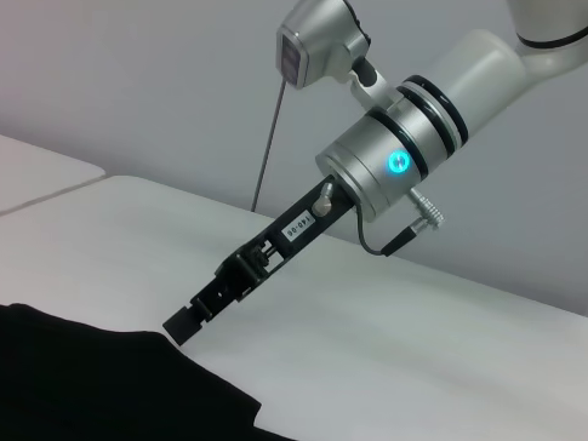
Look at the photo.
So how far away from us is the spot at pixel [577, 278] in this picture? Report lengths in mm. About 799 mm.
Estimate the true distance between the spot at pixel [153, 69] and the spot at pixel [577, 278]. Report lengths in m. roughly 0.522 m
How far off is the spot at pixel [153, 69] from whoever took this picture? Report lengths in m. It's about 0.846 m away.
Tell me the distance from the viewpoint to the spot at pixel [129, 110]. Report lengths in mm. 862 mm, roughly.
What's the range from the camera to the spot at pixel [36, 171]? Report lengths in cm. It's about 77.4 cm away.
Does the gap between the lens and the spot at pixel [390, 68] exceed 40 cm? Yes.
